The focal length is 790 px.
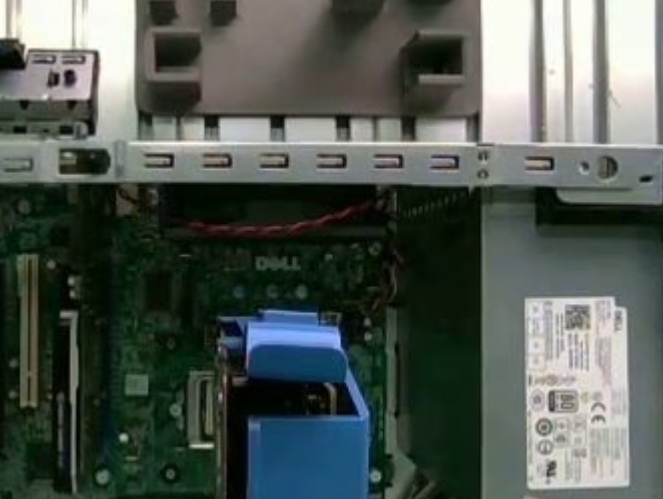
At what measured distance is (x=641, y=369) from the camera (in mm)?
338

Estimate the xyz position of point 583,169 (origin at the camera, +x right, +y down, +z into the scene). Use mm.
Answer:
(97, -31, 323)

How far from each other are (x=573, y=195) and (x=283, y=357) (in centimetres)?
22.0

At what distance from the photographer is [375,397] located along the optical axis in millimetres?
463

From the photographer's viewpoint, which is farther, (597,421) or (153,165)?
(597,421)

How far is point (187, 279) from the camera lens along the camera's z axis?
449 mm

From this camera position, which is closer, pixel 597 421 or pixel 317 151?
pixel 317 151

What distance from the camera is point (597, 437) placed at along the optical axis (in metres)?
0.334

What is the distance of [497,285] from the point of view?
33.0 cm

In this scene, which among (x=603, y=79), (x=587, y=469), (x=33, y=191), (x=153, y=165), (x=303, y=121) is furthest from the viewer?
(x=603, y=79)

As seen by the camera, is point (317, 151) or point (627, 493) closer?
point (317, 151)

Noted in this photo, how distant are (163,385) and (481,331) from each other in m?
0.199

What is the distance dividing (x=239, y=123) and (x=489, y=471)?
251 millimetres

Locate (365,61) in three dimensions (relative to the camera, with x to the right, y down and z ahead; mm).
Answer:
(19, -113, 482)

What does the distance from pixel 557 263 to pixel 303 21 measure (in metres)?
0.228

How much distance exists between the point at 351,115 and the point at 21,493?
29.3 cm

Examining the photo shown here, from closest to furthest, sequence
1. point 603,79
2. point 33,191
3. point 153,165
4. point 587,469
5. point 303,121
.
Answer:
point 153,165
point 587,469
point 33,191
point 303,121
point 603,79

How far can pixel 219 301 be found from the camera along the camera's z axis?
45.1 centimetres

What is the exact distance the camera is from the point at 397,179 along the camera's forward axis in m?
0.310

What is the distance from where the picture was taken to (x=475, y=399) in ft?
1.099

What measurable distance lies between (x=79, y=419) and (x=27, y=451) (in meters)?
0.087

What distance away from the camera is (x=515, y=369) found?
33.0cm

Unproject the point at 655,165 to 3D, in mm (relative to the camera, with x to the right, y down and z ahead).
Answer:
(126, -33, 327)
